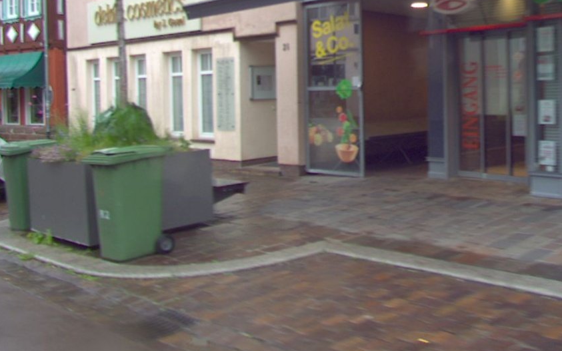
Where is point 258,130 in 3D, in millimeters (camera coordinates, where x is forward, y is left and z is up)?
(13477, 417, 880)

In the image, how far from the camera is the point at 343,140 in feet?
37.0

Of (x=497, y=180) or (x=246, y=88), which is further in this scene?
(x=246, y=88)

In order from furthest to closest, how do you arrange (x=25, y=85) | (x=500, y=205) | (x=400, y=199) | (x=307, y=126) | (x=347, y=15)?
(x=25, y=85), (x=347, y=15), (x=307, y=126), (x=400, y=199), (x=500, y=205)

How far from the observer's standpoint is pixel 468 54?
388 inches

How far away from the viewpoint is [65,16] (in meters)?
18.6

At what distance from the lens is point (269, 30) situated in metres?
12.1

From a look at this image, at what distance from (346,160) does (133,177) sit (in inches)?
206

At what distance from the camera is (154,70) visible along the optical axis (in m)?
15.4

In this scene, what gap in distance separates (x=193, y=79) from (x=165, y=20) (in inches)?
58.6

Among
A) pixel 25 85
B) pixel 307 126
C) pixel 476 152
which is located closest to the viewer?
pixel 476 152

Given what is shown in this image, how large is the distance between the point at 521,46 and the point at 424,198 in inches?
105

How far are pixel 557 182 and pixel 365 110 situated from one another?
5.77 meters

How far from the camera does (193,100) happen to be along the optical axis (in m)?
14.4

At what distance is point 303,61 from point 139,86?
232 inches

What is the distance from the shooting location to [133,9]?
619 inches

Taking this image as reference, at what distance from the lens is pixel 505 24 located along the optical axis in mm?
8811

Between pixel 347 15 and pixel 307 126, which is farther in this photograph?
pixel 347 15

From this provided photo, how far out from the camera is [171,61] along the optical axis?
15160mm

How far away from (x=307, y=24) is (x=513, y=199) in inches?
206

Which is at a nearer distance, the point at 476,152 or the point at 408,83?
the point at 476,152

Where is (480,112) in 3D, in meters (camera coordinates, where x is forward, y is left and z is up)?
(9.79, -3.03, 0.92)

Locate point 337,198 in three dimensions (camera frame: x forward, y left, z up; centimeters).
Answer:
(949, -81, -31)
